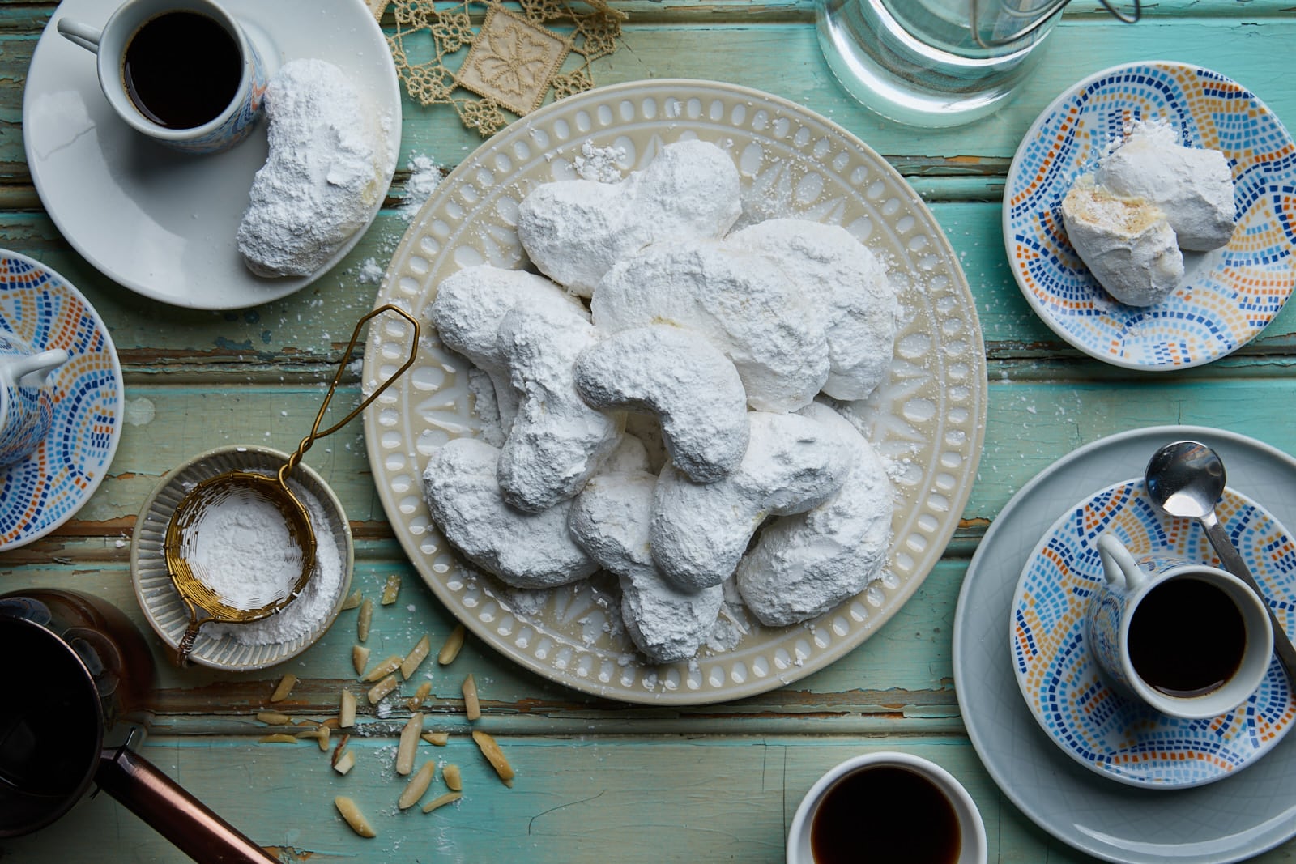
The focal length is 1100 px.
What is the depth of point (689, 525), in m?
0.45
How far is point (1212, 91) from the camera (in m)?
0.50
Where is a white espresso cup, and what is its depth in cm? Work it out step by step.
Pixel: (1177, 632)
Endpoints: (1098, 553), (1259, 686)
Size in pixels = √((1259 - 1098)² + (686 - 553)²) = 209 px
Actual size ≈ 9.1 cm
Depth = focal length · actual size / size in pixels = 1100 · 9.1 / 209 = 47.9 cm
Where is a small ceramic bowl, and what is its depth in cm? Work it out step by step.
Pixel: (217, 634)
Endpoints: (134, 579), (354, 551)
Size in pixels = √((354 - 134)² + (579 - 551)²) = 222 px
Actual size ≈ 10.0 cm
Depth = focal length · actual size / size in pixels = 1100 · 10.0 / 222 = 49.5 cm
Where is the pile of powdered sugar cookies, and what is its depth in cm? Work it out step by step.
Pixel: (679, 397)
Endpoints: (574, 183), (773, 626)
Size in pixels = √((773 - 574)² + (626 - 183)²) = 486 px
Actual size ≈ 20.5 cm
Depth = focal length · actual size / size in pixels = 1100 · 20.5 / 486 = 46.4 cm
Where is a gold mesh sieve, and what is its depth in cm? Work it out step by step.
Pixel: (269, 492)
Endpoints: (178, 663), (403, 311)
Size in pixels = √((403 - 178)² + (663 - 311)²) = 418 px
Actual size ≈ 18.6 cm
Depth = focal length · actual size / size in pixels = 1100 · 18.6 / 418 = 48.9 cm
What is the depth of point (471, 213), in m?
0.50
